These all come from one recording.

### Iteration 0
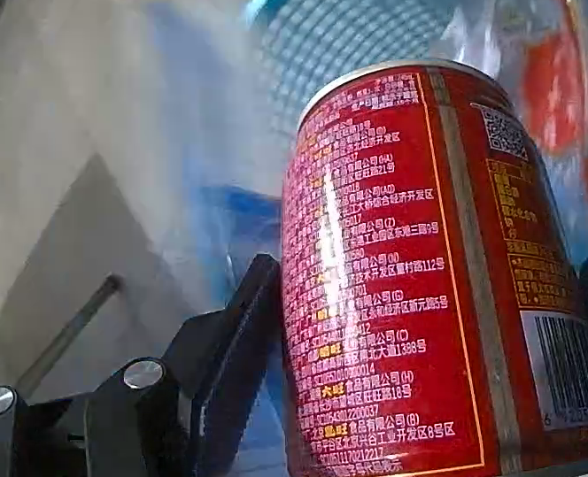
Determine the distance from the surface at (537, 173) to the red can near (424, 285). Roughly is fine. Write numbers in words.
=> four centimetres

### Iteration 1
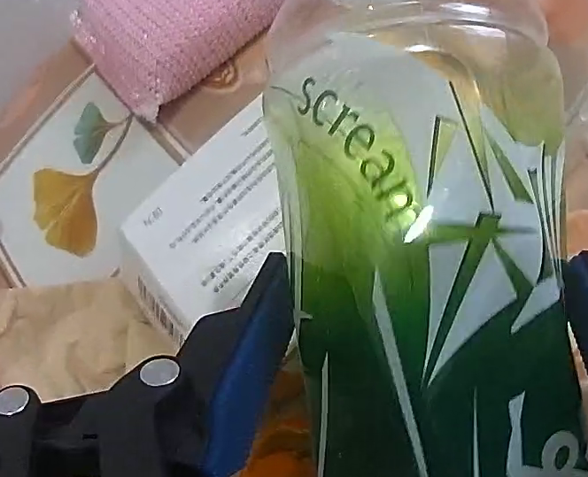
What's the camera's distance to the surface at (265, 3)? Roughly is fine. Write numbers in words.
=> twenty-two centimetres
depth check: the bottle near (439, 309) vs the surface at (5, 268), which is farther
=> the surface at (5, 268)
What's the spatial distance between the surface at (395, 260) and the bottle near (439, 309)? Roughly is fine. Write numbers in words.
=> one centimetre
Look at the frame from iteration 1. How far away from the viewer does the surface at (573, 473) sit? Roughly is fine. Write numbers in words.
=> seven centimetres
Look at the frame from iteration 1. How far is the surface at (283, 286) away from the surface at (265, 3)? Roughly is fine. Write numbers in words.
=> sixteen centimetres
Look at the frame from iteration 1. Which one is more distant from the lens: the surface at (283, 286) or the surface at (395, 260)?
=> the surface at (283, 286)
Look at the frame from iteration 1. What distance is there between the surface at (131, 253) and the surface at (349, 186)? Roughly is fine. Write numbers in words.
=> ten centimetres
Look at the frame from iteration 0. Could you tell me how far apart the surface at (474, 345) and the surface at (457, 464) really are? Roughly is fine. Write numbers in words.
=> two centimetres
